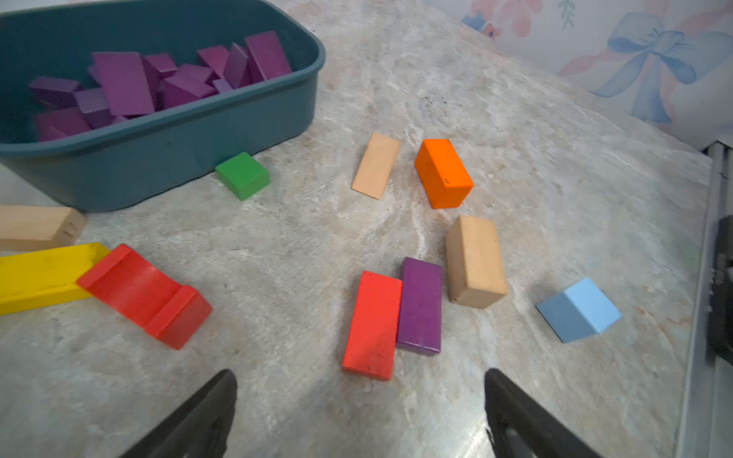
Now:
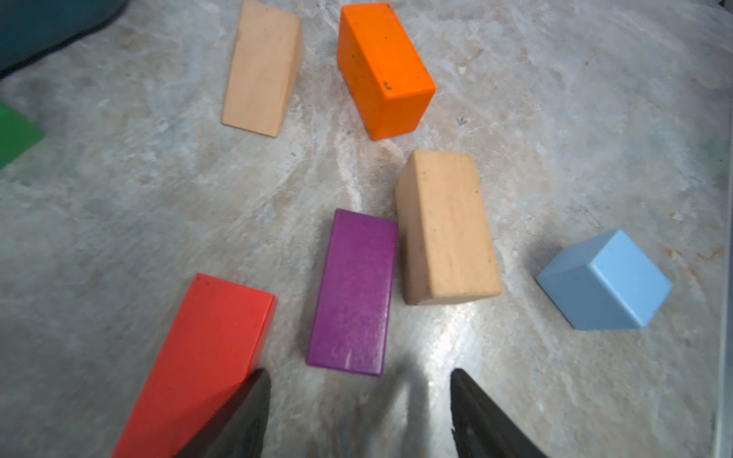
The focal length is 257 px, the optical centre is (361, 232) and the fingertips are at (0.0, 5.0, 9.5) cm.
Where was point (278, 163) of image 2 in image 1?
[379, 213]
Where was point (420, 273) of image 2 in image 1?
[460, 277]
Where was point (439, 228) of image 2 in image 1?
[473, 254]
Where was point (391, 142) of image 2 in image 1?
[444, 211]
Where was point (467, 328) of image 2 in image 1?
[487, 324]
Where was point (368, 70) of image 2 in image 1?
[436, 171]
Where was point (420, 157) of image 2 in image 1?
[463, 218]
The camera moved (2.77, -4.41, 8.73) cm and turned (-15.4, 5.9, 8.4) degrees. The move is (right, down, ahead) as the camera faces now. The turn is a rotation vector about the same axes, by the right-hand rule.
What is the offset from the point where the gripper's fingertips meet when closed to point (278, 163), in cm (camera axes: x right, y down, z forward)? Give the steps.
Match in image 1: (379, 213)
Lens distortion: small
Corrected for the turn = (379, 213) rotated by (15.4, -5.9, -8.4) degrees = (344, 140)
Parallax in x = 344 - 278 = 66 px
Pixels from centre = 344 - 361 = -17 px
Depth = (focal length * move right - pixels from centre * move ahead) / parallax = (257 * 2.77 - (-17) * 8.73) / 66 = (711.89 - (-148.41)) / 66 = 860.3 / 66 = 13.0 cm
Right of the camera ~ -4.2 cm
Down from the camera ~ -3.3 cm
From the fingertips = (right, down, depth) - fingertips = (-4.2, -3.3, 13.0) - (0.0, 5.0, 9.5) = (-4.2, -8.3, 3.5) cm
Between the fingers? no
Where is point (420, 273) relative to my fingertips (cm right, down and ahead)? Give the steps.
Match in image 1: (460, 277)
Lens distortion: small
Corrected for the turn = (460, 277) rotated by (15.4, -5.9, -8.4) degrees = (431, 195)
Parallax in y = 195 - 273 = -78 px
Pixels from centre = 195 - 232 = -37 px
Depth = (focal length * move down - pixels from centre * move ahead) / parallax = (257 * (-4.41) - (-37) * 8.73) / (-78) = (-1133.37 - (-323.01)) / (-78) = -810.36 / (-78) = 10.4 cm
Right of the camera = (x - centre x) * depth / focal length = (420 - 361) * 10.4 / 257 = 2.4 cm
Down from the camera = (y - centre y) * depth / focal length = (273 - 232) * 10.4 / 257 = 1.7 cm
From the fingertips = (right, down, depth) - fingertips = (2.4, 1.7, 10.4) - (0.0, 5.0, 9.5) = (2.4, -3.3, 0.9) cm
Between the fingers? no
